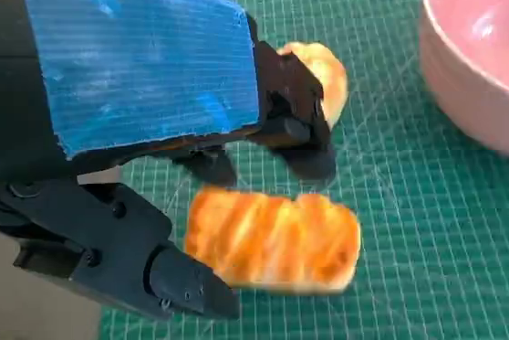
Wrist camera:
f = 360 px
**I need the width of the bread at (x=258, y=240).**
0.056 m.

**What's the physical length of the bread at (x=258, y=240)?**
0.105 m.

